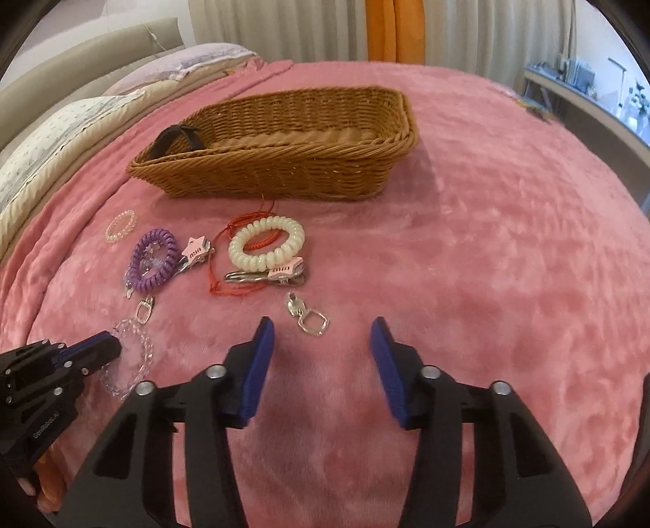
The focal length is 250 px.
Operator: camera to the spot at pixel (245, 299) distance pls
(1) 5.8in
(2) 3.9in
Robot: 1
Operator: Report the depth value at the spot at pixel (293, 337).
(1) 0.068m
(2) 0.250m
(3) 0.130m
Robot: 3
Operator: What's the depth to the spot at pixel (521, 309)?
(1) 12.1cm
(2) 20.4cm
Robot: 1
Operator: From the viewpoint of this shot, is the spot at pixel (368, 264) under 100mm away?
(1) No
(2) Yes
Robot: 1
